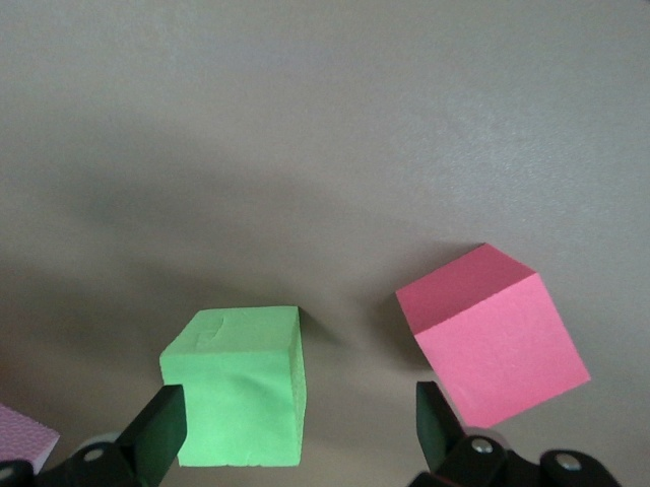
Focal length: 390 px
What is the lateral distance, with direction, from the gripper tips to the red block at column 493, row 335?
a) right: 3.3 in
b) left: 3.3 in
a
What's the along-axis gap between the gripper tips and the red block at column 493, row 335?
0.4 in
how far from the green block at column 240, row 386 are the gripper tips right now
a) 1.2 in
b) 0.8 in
a
